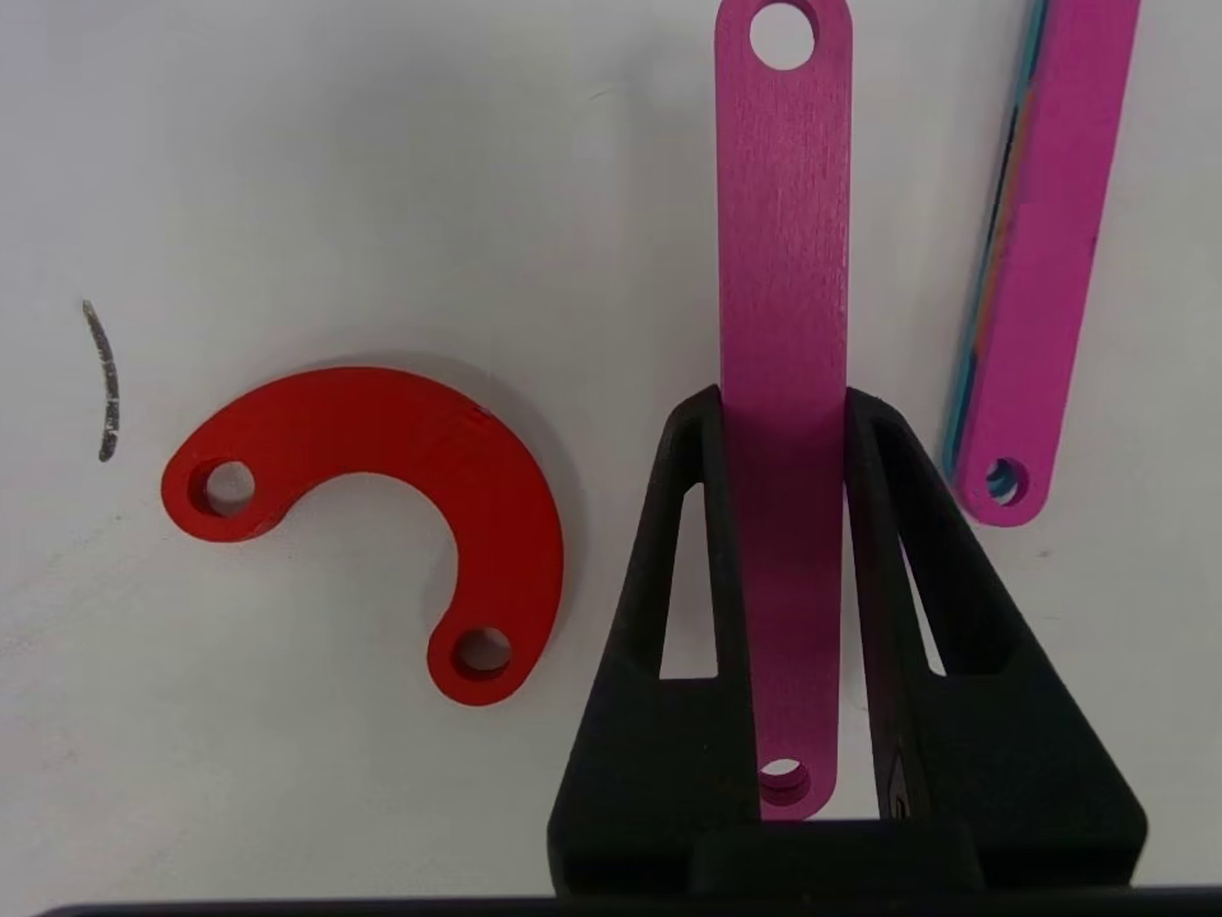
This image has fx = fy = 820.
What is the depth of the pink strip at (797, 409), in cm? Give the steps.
Physical span ≈ 1.7 cm
Edges: (723, 409), (843, 409)
Apparent span = 843 − 723 = 120 px
Depth = focal length × physical span / apparent span = 820 × 1.7 / 120 = 11.6 cm
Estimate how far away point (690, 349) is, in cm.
16.0
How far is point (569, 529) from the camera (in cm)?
15.3
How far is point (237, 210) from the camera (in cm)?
14.3
